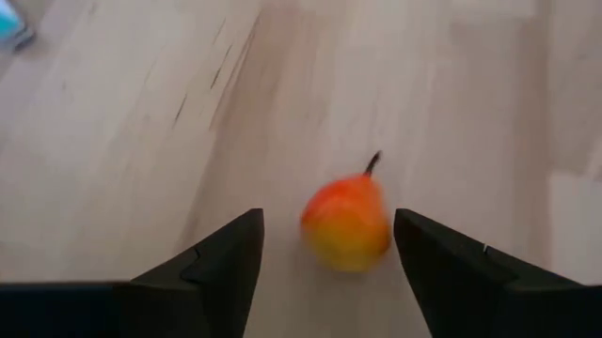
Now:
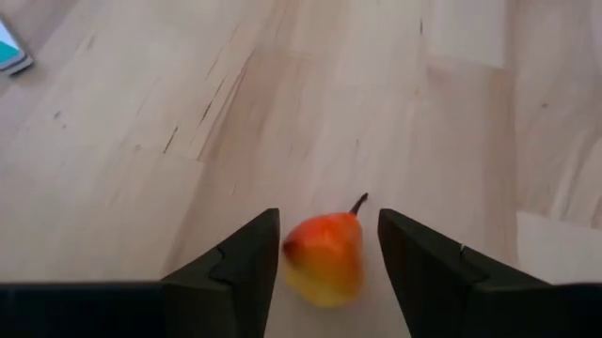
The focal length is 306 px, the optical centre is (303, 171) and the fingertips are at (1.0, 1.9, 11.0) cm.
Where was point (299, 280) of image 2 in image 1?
[315, 245]
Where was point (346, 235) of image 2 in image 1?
[362, 197]
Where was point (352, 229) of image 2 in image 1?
[368, 190]
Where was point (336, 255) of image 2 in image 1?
[352, 219]
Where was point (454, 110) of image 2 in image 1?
[480, 67]
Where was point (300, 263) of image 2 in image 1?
[316, 229]
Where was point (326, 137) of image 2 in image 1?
[341, 100]
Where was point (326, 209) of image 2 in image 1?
[341, 173]
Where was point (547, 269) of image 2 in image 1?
[583, 234]
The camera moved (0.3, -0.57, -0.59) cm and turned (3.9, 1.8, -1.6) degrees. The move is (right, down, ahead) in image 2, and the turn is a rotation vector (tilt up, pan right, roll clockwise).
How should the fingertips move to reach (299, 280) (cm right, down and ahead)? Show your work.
In image 1: (315, 245)
Lens distortion: small, but there's too little parallax to triangulate reliably
Depth by eye ≈ 10.3 cm
Right of the camera = (x - centre x) · depth / focal length = (299 - 303) · 10.3 / 306 = -0.1 cm
Down from the camera = (y - centre y) · depth / focal length = (280 - 171) · 10.3 / 306 = 3.7 cm
Offset = (right, down, depth) - fingertips = (-0.1, 3.7, 10.3) - (1.0, 1.9, 11.0) = (-1.1, 1.8, -0.7) cm
Is that point where the fingertips would close? maybe
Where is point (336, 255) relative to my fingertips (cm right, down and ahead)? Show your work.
In image 1: (352, 219)
Lens distortion: small
Corrected for the turn = (352, 219) rotated by (-3.9, -1.8, 1.6) degrees = (341, 242)
Shift in y = 242 - 255 = -13 px
Pixels from centre = 242 - 171 = 71 px
Depth = (focal length · move down - pixels from centre · move ahead) / shift = (306 · (-0.57) - 71 · (-0.59)) / (-13) = (-174.42 - (-41.89)) / (-13) = -132.53 / (-13) = 10.2 cm
Right of the camera = (x - centre x) · depth / focal length = (336 - 303) · 10.2 / 306 = 1.1 cm
Down from the camera = (y - centre y) · depth / focal length = (255 - 171) · 10.2 / 306 = 2.8 cm
Offset = (right, down, depth) - fingertips = (1.1, 2.8, 10.2) - (1.0, 1.9, 11.0) = (0.1, 0.9, -0.8) cm
Is that point where the fingertips would close? yes
